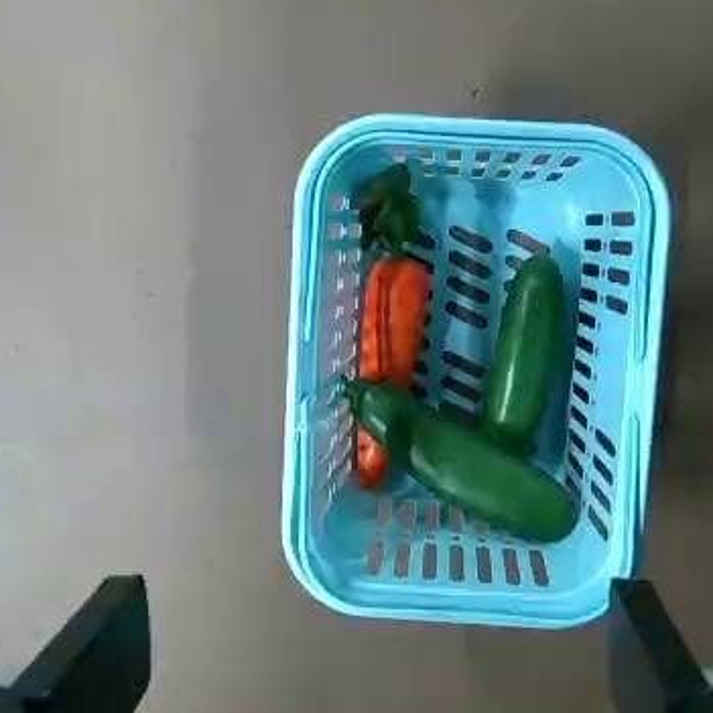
Q: To tow the basket at (508, 189) closer to the centre of the photo, which side of it should the rope be tied to, left or right?
A: left
Q: If the image were flipped top to bottom before planning, on which side, left or right, would the basket at (508, 189) appear?
A: right
